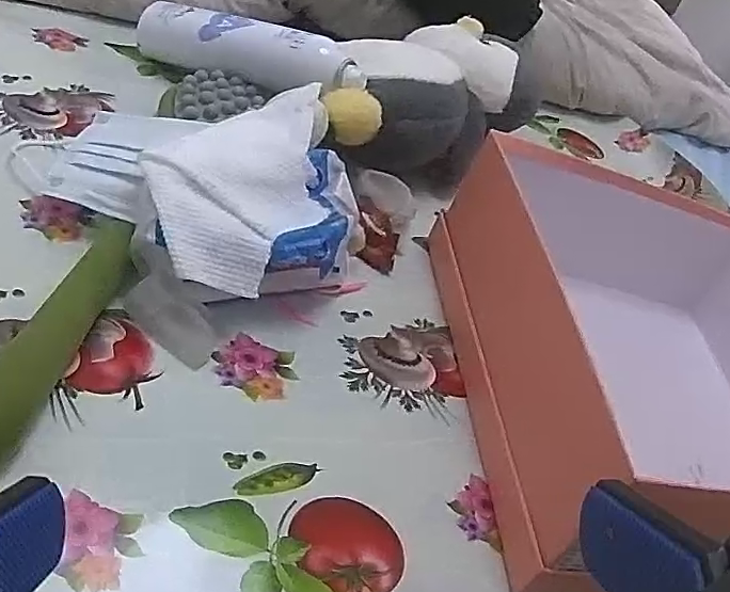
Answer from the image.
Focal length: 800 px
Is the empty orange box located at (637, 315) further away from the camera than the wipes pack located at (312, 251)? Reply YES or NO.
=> YES
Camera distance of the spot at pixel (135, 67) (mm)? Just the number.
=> 731
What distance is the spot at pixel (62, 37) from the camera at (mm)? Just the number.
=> 711
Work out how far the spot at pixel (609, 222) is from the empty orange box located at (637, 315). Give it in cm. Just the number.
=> 10.2
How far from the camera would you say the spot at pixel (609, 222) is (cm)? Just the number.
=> 70.8
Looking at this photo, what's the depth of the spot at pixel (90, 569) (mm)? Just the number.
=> 371
